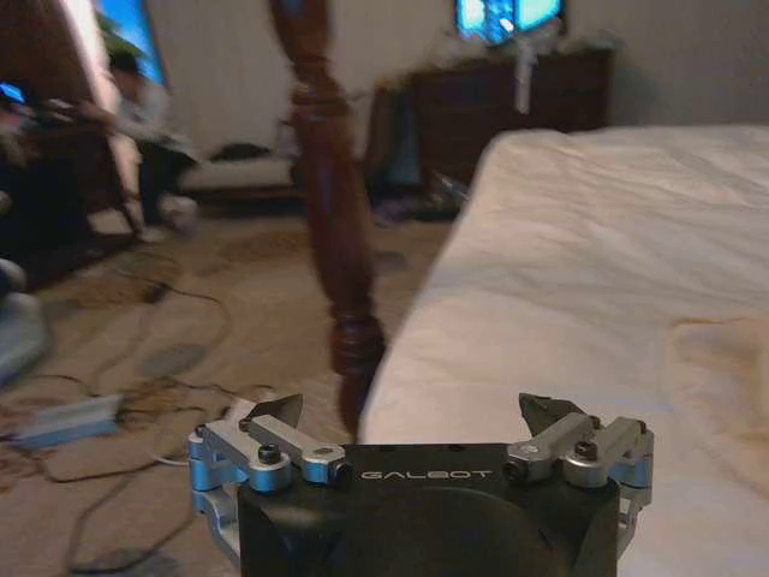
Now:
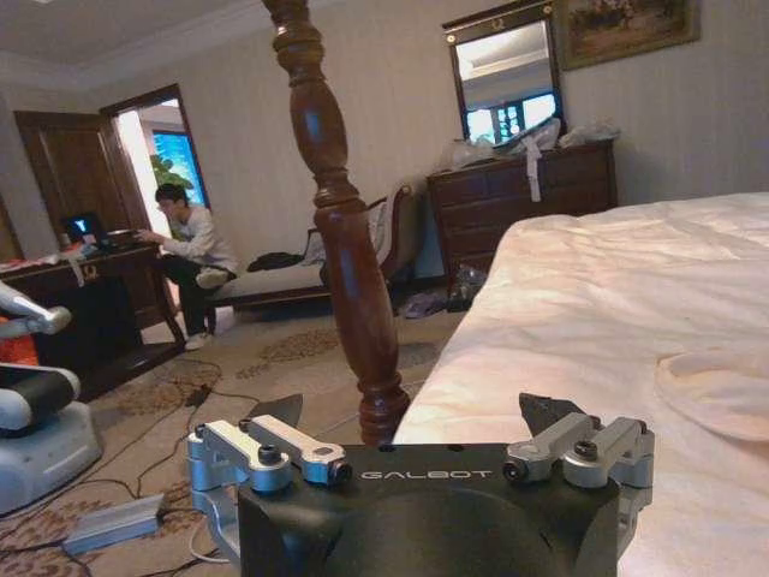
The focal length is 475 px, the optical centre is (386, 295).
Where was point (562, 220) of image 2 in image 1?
[554, 137]
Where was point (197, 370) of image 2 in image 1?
[155, 266]
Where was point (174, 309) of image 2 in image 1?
[127, 197]
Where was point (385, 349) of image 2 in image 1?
[360, 274]
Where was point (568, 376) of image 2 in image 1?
[571, 337]
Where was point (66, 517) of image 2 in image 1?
[16, 412]
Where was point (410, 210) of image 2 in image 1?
[390, 109]
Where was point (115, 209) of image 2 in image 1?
[55, 76]
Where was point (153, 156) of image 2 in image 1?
[100, 15]
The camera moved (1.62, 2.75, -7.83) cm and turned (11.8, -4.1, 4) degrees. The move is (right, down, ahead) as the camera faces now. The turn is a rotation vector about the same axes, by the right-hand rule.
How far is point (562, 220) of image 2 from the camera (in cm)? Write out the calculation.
In image 1: (554, 137)
Lens distortion: small
Without the rotation = (554, 137) rotated by (-11.8, 4.1, -4) degrees = (576, 225)
Parallax in x = 576 − 562 = 14 px
Pixels from centre = 576 − 386 = 190 px
Depth = (focal length × move right − pixels from centre × move ahead) / parallax = (475 × 1.62 − 190 × (-7.83)) / 14 = (769.5 − (-1487.7)) / 14 = 2257.2 / 14 = 161.2 cm
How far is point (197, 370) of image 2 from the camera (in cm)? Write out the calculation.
In image 1: (155, 266)
Lens distortion: small
Without the rotation = (155, 266) rotated by (-11.8, 4.1, -4) degrees = (195, 378)
Parallax in y = 378 − 370 = 8 px, too small to triangulate
Depth ≈ 286.1 cm
